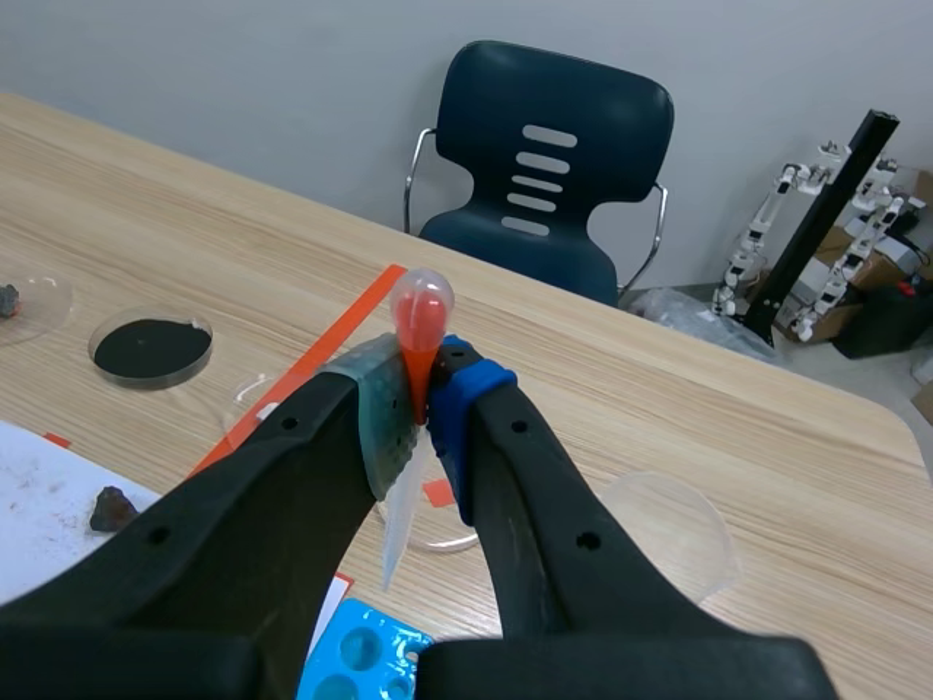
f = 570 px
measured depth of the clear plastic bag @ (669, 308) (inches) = 70.6
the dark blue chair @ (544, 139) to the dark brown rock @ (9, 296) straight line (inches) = 36.6
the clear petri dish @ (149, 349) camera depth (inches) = 17.7
